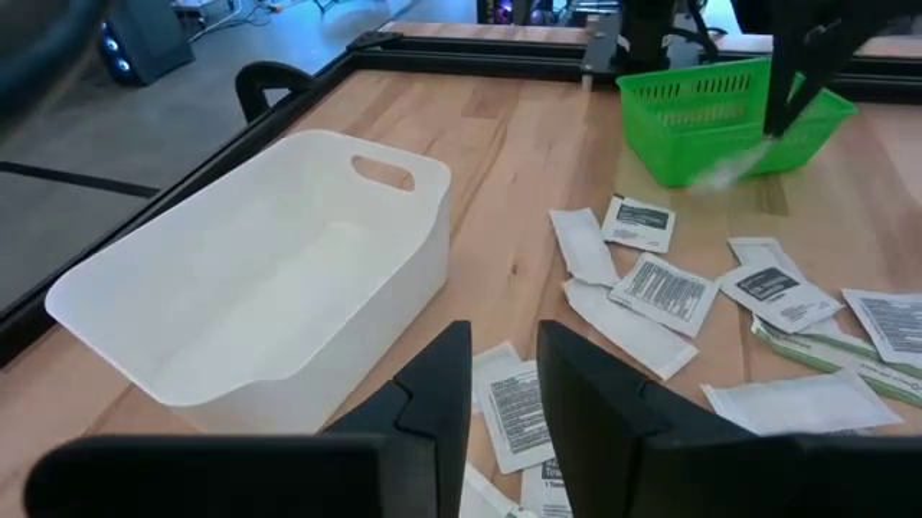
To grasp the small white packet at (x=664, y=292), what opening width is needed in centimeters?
5.5
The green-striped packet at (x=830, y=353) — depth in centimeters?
27.1
